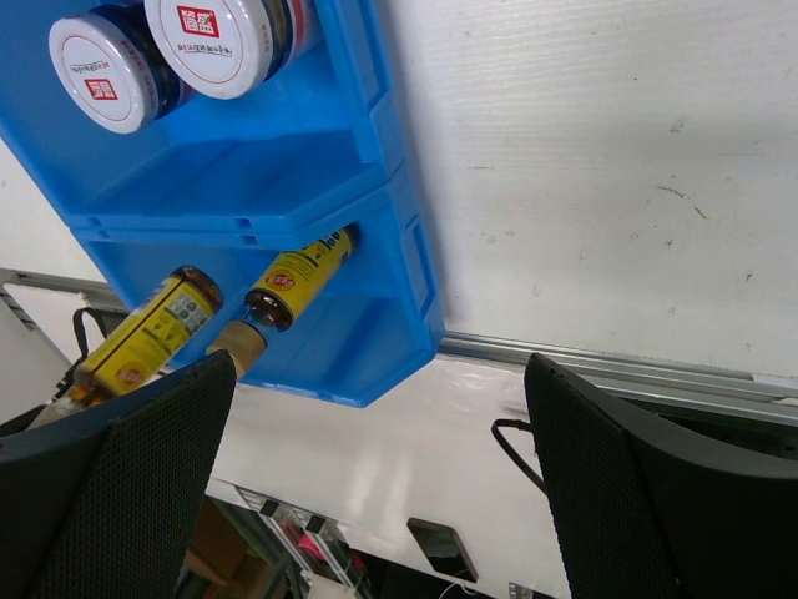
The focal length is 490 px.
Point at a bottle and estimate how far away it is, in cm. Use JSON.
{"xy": [226, 46], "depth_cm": 22.0}
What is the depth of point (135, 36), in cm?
25.3
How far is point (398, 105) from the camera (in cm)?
31.3
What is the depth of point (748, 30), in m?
0.223
